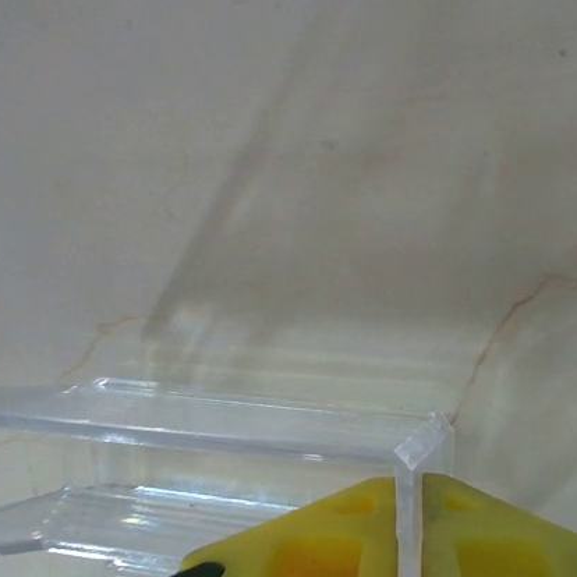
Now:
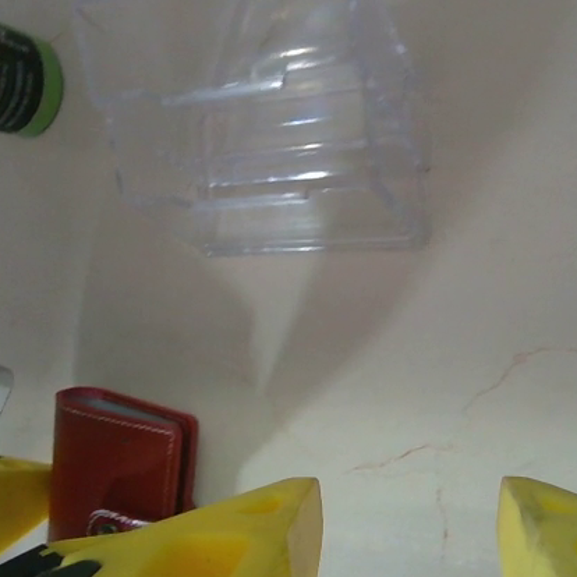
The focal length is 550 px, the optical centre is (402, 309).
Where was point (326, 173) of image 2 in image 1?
out of view
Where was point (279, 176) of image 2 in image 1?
out of view
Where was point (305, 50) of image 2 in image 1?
out of view
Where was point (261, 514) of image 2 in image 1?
on the gripper
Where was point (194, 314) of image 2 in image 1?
out of view
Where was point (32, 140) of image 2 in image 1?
out of view
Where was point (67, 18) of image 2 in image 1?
out of view
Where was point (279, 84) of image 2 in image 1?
out of view
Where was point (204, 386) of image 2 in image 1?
out of view
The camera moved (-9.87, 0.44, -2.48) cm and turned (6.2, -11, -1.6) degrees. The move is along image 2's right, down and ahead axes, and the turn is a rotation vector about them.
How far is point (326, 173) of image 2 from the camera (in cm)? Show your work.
Match in image 1: out of view, so can't triangulate
Depth by eye ≈ 22.1 cm
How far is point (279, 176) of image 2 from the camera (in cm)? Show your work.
Match in image 1: out of view, so can't triangulate
Depth by eye ≈ 22.8 cm
